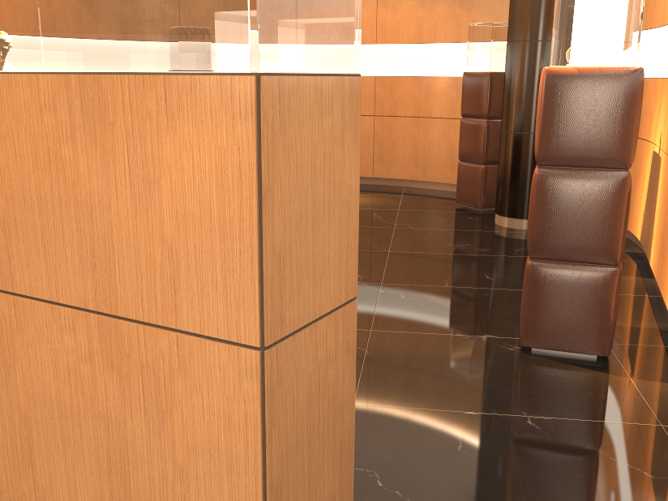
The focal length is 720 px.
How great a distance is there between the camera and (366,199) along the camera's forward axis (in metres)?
8.79

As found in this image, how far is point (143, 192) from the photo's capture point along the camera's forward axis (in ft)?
4.75

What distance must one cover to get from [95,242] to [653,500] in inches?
83.7

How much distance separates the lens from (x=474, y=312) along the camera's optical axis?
4.57 meters

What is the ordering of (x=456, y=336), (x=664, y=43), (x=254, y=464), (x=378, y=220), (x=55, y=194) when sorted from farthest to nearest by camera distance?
(x=378, y=220) → (x=664, y=43) → (x=456, y=336) → (x=55, y=194) → (x=254, y=464)

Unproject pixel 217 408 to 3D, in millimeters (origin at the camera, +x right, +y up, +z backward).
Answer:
(-240, -326, -1469)

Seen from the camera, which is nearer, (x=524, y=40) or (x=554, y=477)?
(x=554, y=477)

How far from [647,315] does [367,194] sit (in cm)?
492

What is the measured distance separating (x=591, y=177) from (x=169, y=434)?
8.94 ft

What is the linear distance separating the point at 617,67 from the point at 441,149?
5935 mm

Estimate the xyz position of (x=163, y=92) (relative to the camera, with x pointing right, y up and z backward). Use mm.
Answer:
(-324, 301, -1369)

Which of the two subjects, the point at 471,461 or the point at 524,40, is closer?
the point at 471,461

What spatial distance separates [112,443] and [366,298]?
3.26 meters

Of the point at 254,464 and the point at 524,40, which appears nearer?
the point at 254,464

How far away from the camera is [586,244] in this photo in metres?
3.66

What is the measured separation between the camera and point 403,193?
9249 mm

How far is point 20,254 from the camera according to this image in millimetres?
1671

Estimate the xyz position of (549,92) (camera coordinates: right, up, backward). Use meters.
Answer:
(1.06, 0.78, -3.57)

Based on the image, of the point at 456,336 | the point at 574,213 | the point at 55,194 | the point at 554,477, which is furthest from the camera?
the point at 456,336

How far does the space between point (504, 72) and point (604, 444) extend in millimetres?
5554

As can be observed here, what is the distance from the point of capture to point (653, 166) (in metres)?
5.81

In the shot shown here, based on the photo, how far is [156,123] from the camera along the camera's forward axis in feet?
4.57

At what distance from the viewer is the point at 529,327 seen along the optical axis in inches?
152
